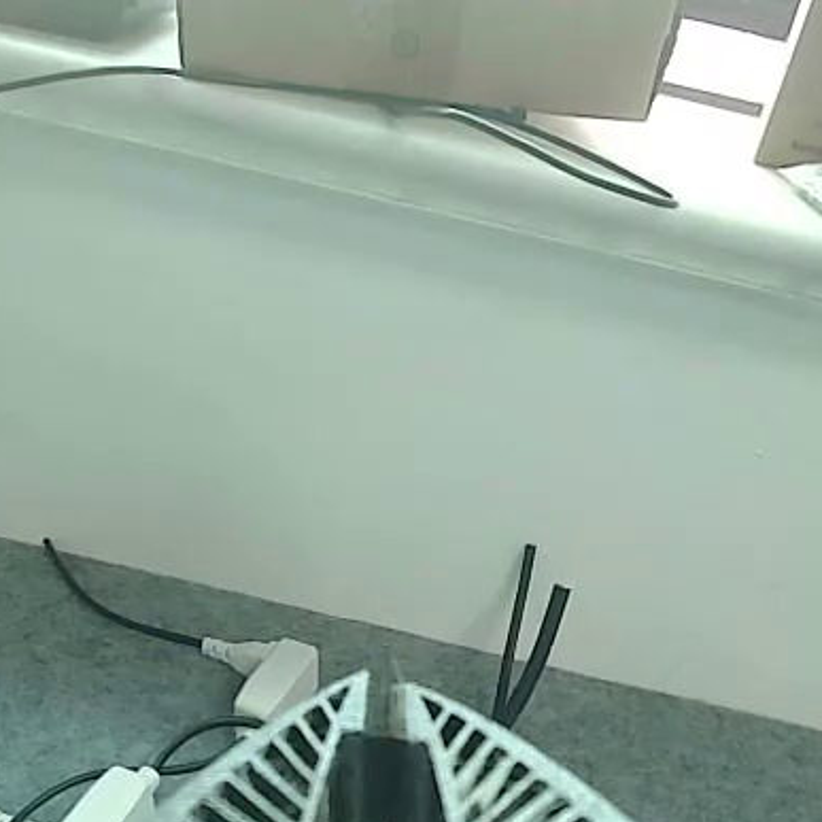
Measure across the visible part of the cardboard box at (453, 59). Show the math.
Physical size: about 18.2 cm
Endpoints: (183, 59), (668, 59)
Size in the image = 668 - 183 = 485 px
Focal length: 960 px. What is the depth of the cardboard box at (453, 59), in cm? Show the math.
Depth = focal length * physical size / size in the image = 960 * 18.2 / 485 = 36.0 cm
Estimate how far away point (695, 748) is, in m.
0.494
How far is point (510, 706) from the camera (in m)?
0.490
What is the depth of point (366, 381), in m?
0.440
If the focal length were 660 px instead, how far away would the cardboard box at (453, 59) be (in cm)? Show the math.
Depth = focal length * physical size / size in the image = 660 * 18.2 / 485 = 24.8 cm
